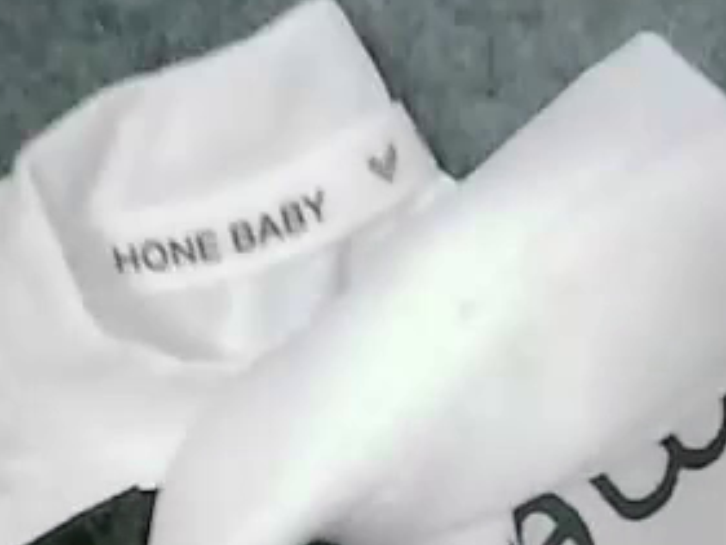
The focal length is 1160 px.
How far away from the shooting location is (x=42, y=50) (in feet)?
0.54

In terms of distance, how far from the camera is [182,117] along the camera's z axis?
15.3 cm

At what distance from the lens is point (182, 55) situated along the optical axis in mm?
169

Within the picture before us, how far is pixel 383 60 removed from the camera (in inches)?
6.93

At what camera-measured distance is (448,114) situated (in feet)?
0.58

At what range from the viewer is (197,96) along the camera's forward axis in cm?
15.5

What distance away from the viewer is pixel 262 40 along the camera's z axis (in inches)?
6.52

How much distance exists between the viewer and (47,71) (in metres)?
0.17

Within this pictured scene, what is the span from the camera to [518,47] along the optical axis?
181mm
